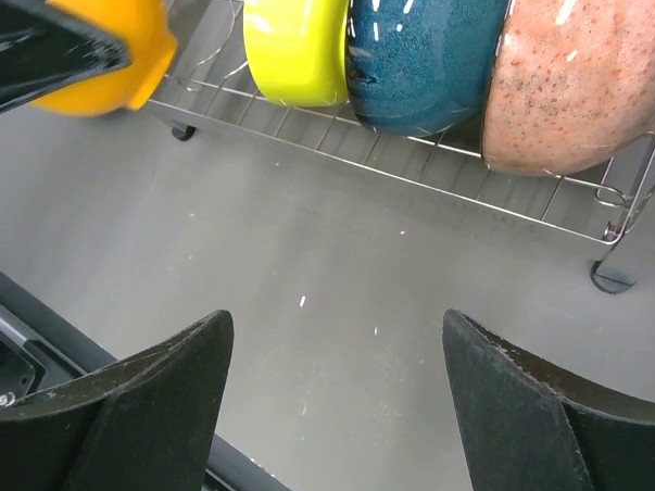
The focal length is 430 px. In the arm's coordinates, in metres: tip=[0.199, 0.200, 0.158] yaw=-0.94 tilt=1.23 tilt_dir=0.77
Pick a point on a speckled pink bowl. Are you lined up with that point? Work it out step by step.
Speckled pink bowl: at (592, 73)
Where the gripper would land if it went straight down: (420, 359)
Offset right in the picture: about 0.093 m
Offset up in the picture: about 0.080 m
Picture right, in the arm's axes = (cos(yaw), sin(yaw)) = (cos(-0.94), sin(-0.94)) = (0.590, -0.808)
Picture up, in the arm's axes = (-sin(yaw), cos(yaw)) = (0.808, 0.590)
Move = offset right * picture right + offset up * picture up = 0.093 * (0.590, -0.808) + 0.080 * (0.808, 0.590) = (0.120, -0.028) m
New position = tip + move = (0.199, 0.200) + (0.120, -0.028) = (0.319, 0.172) m
Length of the move = sqrt(0.120^2 + (-0.028)^2) = 0.123 m
Lined up (within 0.02 m)? 0.123 >= 0.02, so no
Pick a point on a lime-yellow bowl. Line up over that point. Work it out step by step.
Lime-yellow bowl: at (293, 34)
Where the gripper would land if it went straight down: (420, 359)
Offset right in the picture: about -0.034 m
Offset up in the picture: about 0.161 m
Picture right, in the arm's axes = (cos(yaw), sin(yaw)) = (cos(-0.94), sin(-0.94)) = (0.590, -0.808)
Picture up, in the arm's axes = (-sin(yaw), cos(yaw)) = (0.808, 0.590)
Move = offset right * picture right + offset up * picture up = -0.034 * (0.590, -0.808) + 0.161 * (0.808, 0.590) = (0.110, 0.122) m
New position = tip + move = (0.199, 0.200) + (0.110, 0.122) = (0.309, 0.322) m
Length of the move = sqrt(0.110^2 + 0.122^2) = 0.164 m
Lined up before the move (within 0.02 m)? 0.164 >= 0.02, so no
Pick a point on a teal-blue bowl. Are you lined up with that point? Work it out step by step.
Teal-blue bowl: at (420, 51)
Where the gripper would land if it went straight down: (420, 359)
Offset right in the picture: about 0.034 m
Offset up in the picture: about 0.118 m
Picture right, in the arm's axes = (cos(yaw), sin(yaw)) = (cos(-0.94), sin(-0.94)) = (0.590, -0.808)
Picture up, in the arm's axes = (-sin(yaw), cos(yaw)) = (0.808, 0.590)
Move = offset right * picture right + offset up * picture up = 0.034 * (0.590, -0.808) + 0.118 * (0.808, 0.590) = (0.115, 0.042) m
New position = tip + move = (0.199, 0.200) + (0.115, 0.042) = (0.314, 0.242) m
Length of the move = sqrt(0.115^2 + 0.042^2) = 0.122 m
Lined up (within 0.02 m)? 0.122 >= 0.02, so no
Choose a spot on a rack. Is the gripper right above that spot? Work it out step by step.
Rack: at (584, 211)
Where the gripper would land if it went straight down: (420, 359)
Offset right in the picture: about 0.110 m
Offset up in the picture: about 0.087 m
Picture right, in the arm's axes = (cos(yaw), sin(yaw)) = (cos(-0.94), sin(-0.94)) = (0.590, -0.808)
Picture up, in the arm's axes = (-sin(yaw), cos(yaw)) = (0.808, 0.590)
Move = offset right * picture right + offset up * picture up = 0.110 * (0.590, -0.808) + 0.087 * (0.808, 0.590) = (0.135, -0.038) m
New position = tip + move = (0.199, 0.200) + (0.135, -0.038) = (0.334, 0.162) m
Length of the move = sqrt(0.135^2 + (-0.038)^2) = 0.140 m
Lined up (within 0.02 m)? 0.140 >= 0.02, so no
